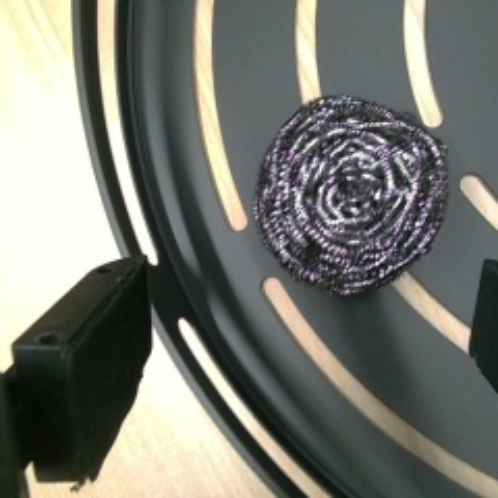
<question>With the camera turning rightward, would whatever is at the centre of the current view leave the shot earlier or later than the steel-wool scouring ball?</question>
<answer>earlier</answer>
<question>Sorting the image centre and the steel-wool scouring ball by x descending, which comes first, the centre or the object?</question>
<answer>the object</answer>
